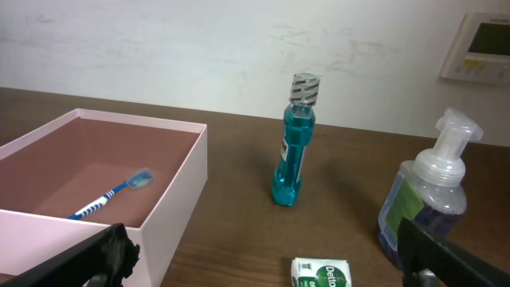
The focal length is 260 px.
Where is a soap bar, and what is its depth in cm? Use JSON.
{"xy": [314, 272], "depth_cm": 24.1}
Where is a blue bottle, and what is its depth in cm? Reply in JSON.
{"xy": [298, 115], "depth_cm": 29.9}
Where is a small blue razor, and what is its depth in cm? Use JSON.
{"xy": [142, 178], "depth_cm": 37.8}
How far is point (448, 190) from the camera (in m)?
0.251
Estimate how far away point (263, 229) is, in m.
0.322
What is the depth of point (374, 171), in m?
0.461
